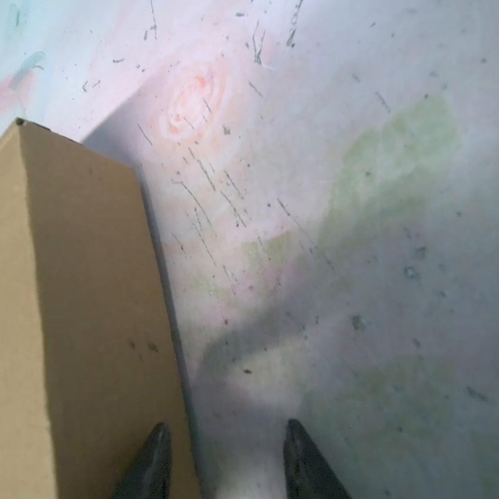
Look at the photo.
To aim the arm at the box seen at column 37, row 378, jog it 5 centimeters to the left and 3 centimeters up.
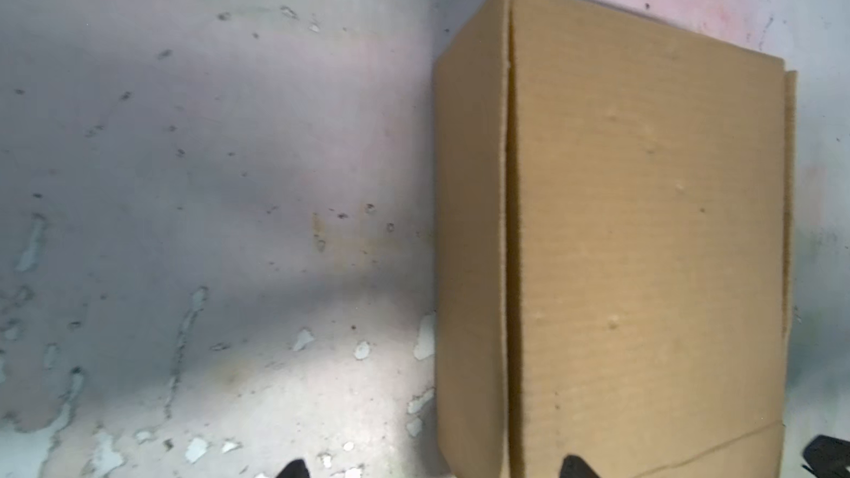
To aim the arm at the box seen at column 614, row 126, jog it 6 centimeters to the right and 7 centimeters up.
